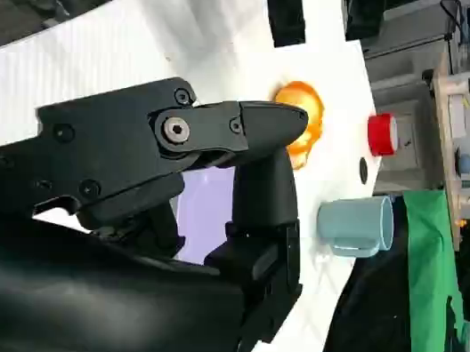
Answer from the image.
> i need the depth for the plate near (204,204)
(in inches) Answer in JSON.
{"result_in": 12.1}
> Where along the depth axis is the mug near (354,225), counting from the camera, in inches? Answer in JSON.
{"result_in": 18.9}
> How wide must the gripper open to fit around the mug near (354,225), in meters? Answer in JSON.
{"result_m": 0.111}
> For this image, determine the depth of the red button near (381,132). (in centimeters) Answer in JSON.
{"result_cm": 76.0}
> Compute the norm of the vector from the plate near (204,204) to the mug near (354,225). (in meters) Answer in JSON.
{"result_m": 0.255}
